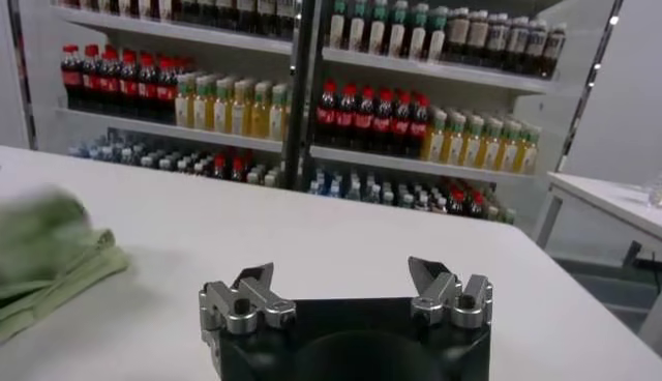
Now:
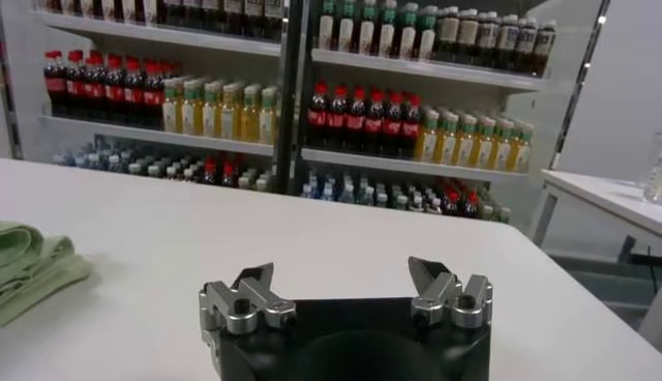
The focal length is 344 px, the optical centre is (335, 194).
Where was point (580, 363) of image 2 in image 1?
[575, 358]
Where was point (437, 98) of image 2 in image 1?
[445, 99]
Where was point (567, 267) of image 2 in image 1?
[570, 270]
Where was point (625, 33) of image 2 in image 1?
[637, 36]
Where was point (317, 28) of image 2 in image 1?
[328, 27]
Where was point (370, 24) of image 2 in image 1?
[381, 24]
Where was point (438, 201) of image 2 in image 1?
[443, 200]
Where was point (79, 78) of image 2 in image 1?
[94, 72]
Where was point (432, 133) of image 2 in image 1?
[440, 133]
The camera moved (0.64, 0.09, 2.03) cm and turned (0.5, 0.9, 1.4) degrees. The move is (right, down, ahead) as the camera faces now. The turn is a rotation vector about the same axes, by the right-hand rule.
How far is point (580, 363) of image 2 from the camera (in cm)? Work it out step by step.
Match in image 1: (575, 358)
Lens distortion: small
Corrected for the turn = (575, 358) rotated by (-0.5, -0.9, -1.4) degrees = (572, 354)
Parallax in y = 354 - 363 = -9 px, too small to triangulate
Depth by eye ~ 31.1 cm
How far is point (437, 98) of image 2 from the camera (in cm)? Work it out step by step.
Match in image 1: (445, 99)
Lens distortion: small
Corrected for the turn = (445, 99) rotated by (-0.5, -0.9, -1.4) degrees = (437, 100)
Parallax in y = 100 - 98 = 2 px, too small to triangulate
Depth by eye ~ 156.4 cm
